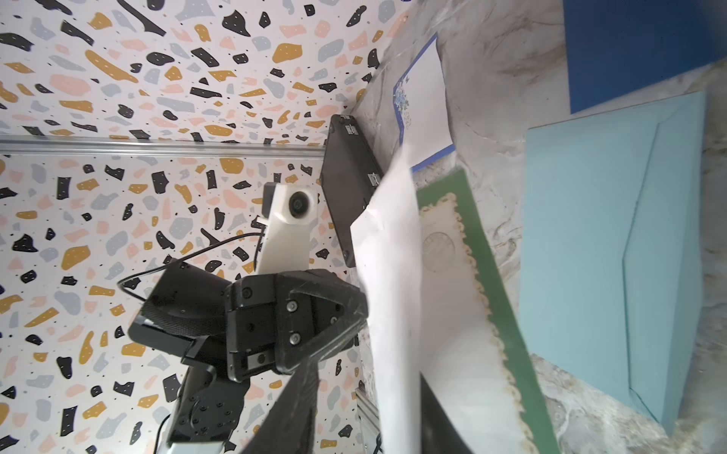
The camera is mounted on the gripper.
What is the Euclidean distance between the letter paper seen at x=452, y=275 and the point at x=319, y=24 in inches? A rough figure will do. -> 19
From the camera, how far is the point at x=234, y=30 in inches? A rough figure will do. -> 17
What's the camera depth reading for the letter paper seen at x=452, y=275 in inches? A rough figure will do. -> 5
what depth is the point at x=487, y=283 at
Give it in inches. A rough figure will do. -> 5
